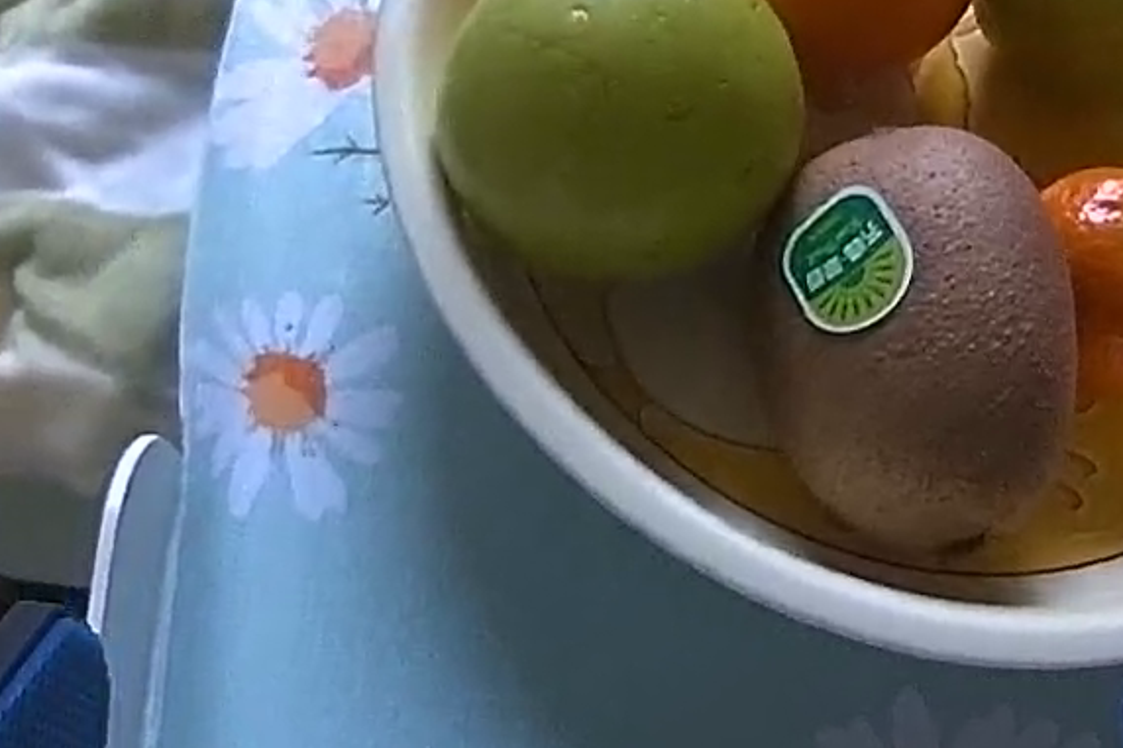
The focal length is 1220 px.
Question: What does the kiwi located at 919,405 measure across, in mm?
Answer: 45 mm.

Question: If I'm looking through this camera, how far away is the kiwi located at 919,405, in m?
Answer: 0.158 m.

